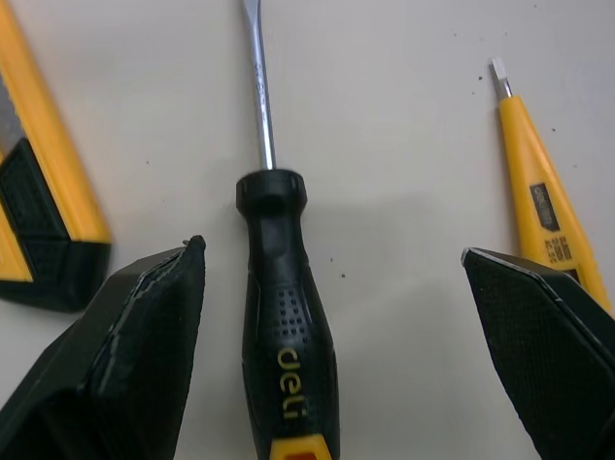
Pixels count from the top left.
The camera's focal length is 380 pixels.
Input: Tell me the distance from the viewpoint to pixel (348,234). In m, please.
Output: 0.129 metres
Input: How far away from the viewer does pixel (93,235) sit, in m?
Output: 0.115 metres
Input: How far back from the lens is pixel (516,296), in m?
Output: 0.077 metres
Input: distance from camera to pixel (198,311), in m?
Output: 0.091 metres
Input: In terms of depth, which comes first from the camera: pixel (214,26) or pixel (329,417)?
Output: Pixel (329,417)
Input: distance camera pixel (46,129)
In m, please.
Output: 0.121 metres
